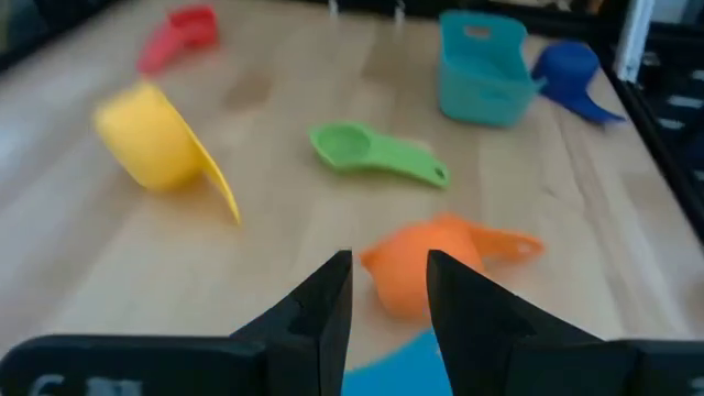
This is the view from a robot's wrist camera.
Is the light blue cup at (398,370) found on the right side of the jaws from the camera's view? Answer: Yes
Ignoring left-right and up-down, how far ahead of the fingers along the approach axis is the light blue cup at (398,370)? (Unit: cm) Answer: 7 cm
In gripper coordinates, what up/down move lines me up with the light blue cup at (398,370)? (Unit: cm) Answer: Down by 11 cm
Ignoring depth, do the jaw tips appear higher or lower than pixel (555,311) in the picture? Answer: Higher
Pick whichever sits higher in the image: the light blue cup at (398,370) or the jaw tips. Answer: The jaw tips
